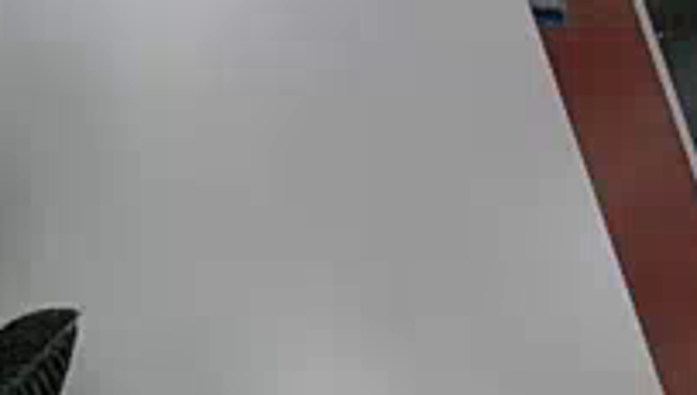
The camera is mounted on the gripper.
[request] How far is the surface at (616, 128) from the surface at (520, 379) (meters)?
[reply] 2.24 m
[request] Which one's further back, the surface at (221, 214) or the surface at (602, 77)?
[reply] The surface at (602, 77)
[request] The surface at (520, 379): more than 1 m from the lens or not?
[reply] No
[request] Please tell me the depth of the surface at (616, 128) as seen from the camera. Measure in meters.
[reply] 2.46 m
